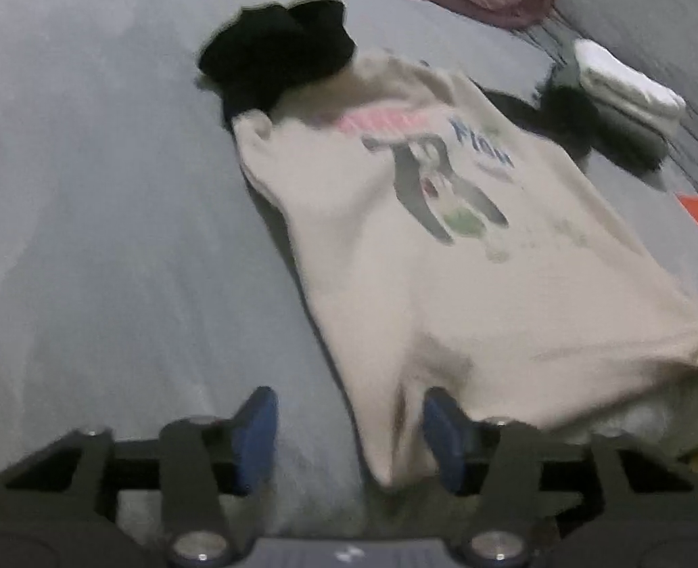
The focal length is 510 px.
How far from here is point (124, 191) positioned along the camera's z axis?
0.213 meters

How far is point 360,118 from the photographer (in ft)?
1.181

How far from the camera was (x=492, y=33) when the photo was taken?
0.997 metres

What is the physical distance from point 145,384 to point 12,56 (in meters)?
0.260

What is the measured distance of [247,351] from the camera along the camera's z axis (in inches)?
7.15

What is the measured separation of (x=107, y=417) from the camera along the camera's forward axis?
14.1cm

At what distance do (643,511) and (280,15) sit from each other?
0.346 meters

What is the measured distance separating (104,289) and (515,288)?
0.692 ft

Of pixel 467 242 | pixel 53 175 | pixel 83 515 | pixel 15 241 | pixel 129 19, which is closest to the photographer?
pixel 83 515

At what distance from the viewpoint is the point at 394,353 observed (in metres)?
0.198

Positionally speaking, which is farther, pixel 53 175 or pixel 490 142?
pixel 490 142

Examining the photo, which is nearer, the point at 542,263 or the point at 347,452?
the point at 347,452

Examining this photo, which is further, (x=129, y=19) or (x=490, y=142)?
(x=490, y=142)

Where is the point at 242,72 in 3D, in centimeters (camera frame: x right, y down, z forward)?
(-7.0, -13.8, 30.6)

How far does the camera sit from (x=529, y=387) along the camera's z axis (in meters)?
0.210

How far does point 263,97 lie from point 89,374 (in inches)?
8.36

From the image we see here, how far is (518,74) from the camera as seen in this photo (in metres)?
0.769

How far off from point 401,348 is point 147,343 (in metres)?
0.097

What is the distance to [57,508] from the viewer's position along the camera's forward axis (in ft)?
0.201

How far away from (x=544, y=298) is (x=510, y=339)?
5.8cm

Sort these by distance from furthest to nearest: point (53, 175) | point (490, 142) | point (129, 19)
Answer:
point (490, 142), point (129, 19), point (53, 175)

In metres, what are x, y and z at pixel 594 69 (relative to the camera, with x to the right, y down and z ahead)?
(0.339, -0.296, 0.596)

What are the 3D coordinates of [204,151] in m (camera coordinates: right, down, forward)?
(-0.078, -0.071, 0.259)
